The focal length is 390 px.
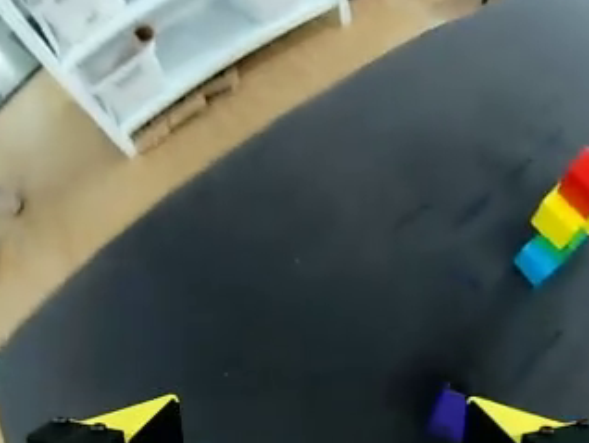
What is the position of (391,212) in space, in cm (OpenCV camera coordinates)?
(8.7, -0.9, 34.2)

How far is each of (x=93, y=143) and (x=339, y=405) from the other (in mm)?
1812

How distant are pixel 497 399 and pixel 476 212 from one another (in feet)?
0.54

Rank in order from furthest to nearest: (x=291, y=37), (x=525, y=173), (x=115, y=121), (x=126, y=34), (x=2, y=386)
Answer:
(x=291, y=37), (x=115, y=121), (x=126, y=34), (x=2, y=386), (x=525, y=173)

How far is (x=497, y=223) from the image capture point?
0.31 m

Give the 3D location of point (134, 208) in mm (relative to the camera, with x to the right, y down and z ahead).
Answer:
(-621, -60, 1425)

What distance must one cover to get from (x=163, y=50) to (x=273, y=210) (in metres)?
1.54

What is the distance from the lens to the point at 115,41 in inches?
51.19

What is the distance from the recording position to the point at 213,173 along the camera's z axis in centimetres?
41.2

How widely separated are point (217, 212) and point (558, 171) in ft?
1.13

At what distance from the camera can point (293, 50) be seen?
1.61 metres

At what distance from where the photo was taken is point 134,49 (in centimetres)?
125.3

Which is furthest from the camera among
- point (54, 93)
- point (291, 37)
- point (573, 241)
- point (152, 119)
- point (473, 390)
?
point (54, 93)

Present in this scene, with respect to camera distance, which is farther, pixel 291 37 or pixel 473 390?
pixel 291 37

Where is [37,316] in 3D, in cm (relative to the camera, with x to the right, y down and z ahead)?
(-31.5, 10.5, 39.1)

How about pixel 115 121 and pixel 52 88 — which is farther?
pixel 52 88

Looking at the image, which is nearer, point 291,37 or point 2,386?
point 2,386

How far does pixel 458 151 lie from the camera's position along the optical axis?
0.35m

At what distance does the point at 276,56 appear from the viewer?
161.9 centimetres

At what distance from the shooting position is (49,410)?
33.1 cm

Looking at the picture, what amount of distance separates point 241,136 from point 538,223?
1304mm

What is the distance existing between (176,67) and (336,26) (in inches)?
28.77

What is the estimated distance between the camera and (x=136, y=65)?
1.28 m
